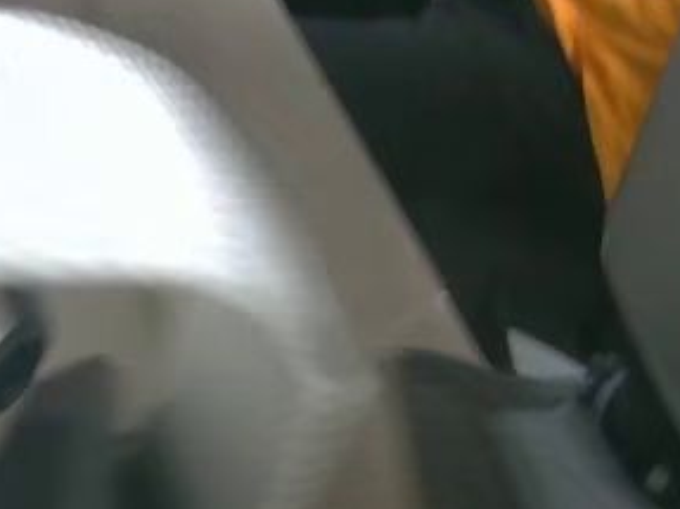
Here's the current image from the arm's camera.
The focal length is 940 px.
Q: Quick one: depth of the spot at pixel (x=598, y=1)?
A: 99.5 cm
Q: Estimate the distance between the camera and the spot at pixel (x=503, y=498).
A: 7.0 cm
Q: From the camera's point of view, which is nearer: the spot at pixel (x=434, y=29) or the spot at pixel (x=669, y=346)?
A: the spot at pixel (x=669, y=346)
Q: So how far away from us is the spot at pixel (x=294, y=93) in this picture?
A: 28.3 cm
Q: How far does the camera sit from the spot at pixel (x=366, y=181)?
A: 26.9 cm
